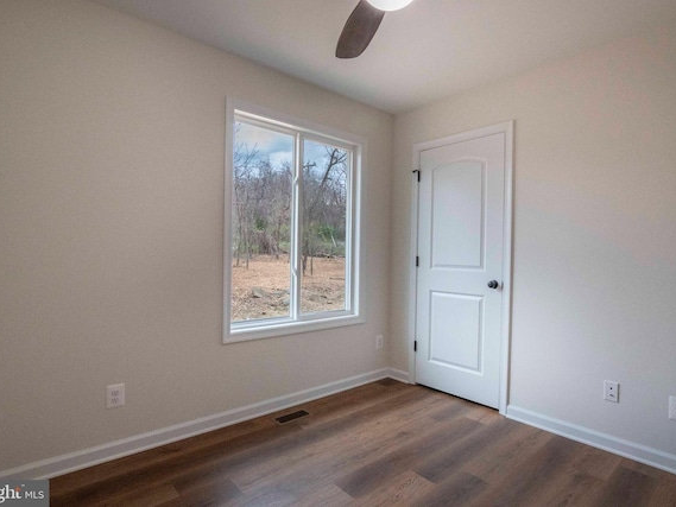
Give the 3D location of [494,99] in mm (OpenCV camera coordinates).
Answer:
(1162, -1143, 2896)

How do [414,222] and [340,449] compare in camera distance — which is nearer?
[340,449]

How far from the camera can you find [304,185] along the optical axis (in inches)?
123

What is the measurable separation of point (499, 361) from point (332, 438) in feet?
4.36

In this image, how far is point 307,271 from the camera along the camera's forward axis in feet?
10.3

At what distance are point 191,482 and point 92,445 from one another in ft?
2.01

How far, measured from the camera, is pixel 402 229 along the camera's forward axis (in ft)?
11.7

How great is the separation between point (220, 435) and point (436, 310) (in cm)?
188

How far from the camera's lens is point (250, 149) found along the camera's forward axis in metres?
2.81

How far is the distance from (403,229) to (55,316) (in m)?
2.58

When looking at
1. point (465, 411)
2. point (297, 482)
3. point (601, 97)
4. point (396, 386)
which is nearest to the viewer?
point (297, 482)

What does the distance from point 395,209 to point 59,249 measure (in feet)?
8.30

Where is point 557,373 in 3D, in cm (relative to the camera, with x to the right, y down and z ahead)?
(143, 78, 254)

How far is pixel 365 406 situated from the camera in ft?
9.62

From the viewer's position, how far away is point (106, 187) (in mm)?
2139

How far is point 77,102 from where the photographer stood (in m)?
2.06

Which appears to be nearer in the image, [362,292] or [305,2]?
[305,2]

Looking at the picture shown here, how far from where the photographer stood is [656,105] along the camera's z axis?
7.11 ft

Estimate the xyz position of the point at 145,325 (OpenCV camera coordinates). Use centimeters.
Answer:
(-109, 41, 227)

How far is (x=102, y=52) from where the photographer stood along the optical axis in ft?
6.97

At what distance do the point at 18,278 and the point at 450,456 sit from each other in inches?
94.7

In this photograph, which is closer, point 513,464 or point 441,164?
point 513,464

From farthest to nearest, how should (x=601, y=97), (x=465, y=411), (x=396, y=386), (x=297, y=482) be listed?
(x=396, y=386)
(x=465, y=411)
(x=601, y=97)
(x=297, y=482)
